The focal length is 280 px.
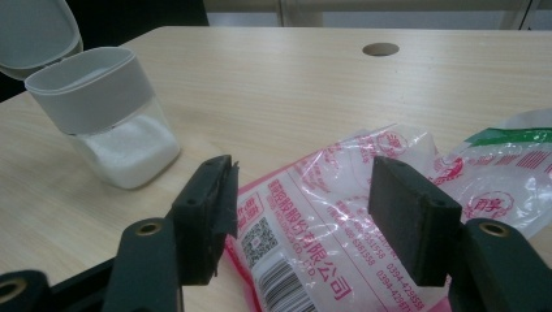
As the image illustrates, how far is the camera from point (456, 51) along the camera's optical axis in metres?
0.357

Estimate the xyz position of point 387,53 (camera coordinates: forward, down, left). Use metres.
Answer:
(0.385, -0.142, -0.154)

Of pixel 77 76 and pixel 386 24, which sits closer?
pixel 77 76

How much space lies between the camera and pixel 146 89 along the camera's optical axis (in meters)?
0.236

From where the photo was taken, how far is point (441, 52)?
362mm

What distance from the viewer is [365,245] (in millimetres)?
122

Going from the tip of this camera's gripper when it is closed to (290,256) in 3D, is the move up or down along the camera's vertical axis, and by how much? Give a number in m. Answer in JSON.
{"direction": "down", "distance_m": 0.038}

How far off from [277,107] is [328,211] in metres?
0.212

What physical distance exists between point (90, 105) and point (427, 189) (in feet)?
0.723

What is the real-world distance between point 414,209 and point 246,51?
45.3 cm

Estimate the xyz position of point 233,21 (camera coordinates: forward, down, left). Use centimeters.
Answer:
(207.9, -100.5, 30.3)

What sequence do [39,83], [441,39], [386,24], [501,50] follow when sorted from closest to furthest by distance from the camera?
[39,83] → [501,50] → [441,39] → [386,24]

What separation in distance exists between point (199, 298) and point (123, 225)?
0.102m

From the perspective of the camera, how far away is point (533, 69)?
29.9 cm

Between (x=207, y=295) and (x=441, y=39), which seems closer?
(x=207, y=295)

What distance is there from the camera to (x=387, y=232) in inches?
3.46

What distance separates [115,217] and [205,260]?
212 millimetres

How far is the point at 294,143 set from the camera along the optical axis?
27.5cm

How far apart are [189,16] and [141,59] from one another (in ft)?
2.719

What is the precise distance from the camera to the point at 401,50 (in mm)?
386

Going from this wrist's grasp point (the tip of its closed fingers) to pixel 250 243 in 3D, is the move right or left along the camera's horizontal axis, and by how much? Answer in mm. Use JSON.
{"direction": "left", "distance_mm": 22}

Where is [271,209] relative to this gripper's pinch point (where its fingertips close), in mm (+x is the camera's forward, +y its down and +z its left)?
(43, 21, 11)

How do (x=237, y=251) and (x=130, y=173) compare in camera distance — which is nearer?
(x=237, y=251)

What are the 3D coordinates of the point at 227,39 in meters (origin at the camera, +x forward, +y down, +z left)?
(0.535, -0.223, 0.090)

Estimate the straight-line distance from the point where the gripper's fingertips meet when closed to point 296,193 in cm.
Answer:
4.5

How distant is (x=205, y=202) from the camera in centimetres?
6.9

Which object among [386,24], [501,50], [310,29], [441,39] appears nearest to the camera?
[501,50]
